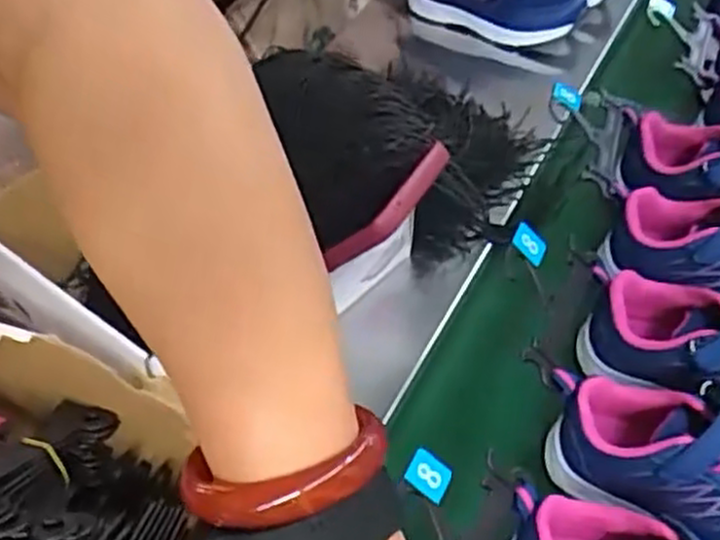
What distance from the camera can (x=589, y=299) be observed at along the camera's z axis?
499 millimetres

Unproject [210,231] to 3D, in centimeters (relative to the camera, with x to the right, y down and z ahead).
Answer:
(-4.3, -1.1, 22.7)

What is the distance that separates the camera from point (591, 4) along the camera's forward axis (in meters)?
0.75

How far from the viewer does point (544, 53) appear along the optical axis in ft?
2.43

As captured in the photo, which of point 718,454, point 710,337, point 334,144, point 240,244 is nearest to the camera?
point 240,244

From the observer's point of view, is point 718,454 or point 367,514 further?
point 718,454

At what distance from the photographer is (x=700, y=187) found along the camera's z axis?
0.56 meters

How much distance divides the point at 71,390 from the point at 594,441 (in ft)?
0.95

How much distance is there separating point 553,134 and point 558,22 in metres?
0.13

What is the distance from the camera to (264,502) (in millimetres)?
232

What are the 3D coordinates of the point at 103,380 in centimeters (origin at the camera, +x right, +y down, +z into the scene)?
(-13.3, 5.8, 40.3)

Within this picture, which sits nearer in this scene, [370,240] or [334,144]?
[370,240]

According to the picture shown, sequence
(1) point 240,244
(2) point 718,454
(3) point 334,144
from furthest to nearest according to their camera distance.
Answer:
(3) point 334,144 > (2) point 718,454 > (1) point 240,244

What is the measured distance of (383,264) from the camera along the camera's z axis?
53.4cm

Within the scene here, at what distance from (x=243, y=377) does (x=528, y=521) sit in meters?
0.22

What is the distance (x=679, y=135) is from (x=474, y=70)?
241 millimetres

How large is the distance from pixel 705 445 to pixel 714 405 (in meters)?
0.03

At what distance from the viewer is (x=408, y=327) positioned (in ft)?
1.71

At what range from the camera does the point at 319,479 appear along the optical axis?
0.23 metres

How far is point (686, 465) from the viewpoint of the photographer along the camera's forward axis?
15.55 inches

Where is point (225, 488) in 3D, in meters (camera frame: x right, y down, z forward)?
(-0.042, 0.068, 0.236)

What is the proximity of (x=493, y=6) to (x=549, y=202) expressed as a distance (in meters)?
0.22
